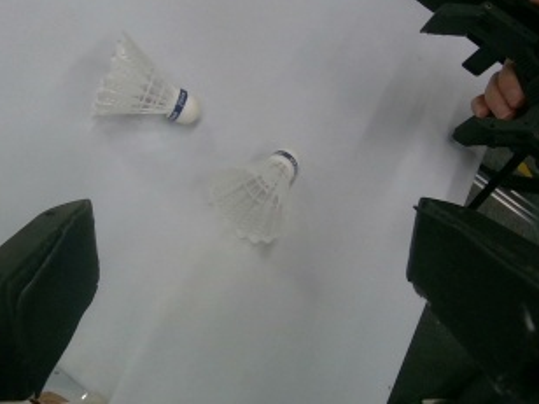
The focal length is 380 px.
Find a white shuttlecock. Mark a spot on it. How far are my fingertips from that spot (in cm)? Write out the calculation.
Where the fingertips would meet: pixel (248, 219), depth ≈ 11.4 cm
White shuttlecock: pixel (249, 189), depth ≈ 31.1 cm
Forward = object depth − fingertip depth = 31.1 − 11.4 = 19.7 cm
Right of the fingertips ≈ 1.8 cm
Down from the fingertips ≈ -1.1 cm
Distance = √(forward² + right² + down²) = √(19.7² + 1.8² + (-1.1)²) = 19.8 cm
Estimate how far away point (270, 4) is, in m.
0.392
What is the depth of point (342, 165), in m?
0.342
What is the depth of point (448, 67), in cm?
42.1
